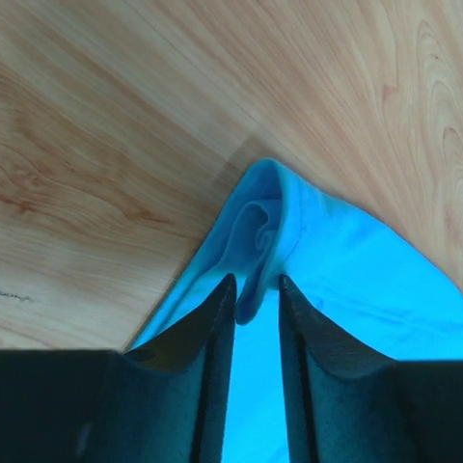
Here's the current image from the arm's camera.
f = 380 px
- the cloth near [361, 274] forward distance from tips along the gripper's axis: 40 mm
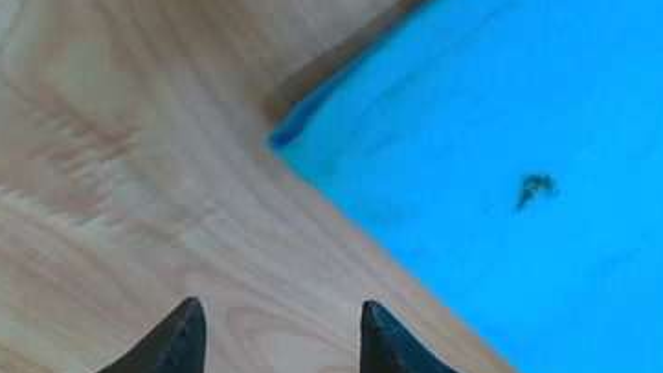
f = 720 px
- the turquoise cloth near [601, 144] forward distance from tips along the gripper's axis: 56 mm
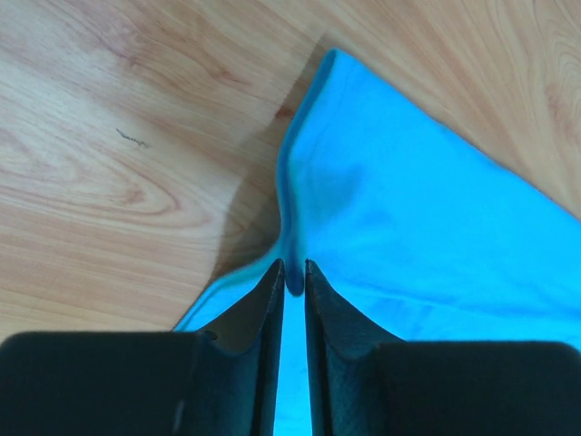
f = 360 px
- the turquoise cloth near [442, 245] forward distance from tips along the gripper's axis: 66 mm
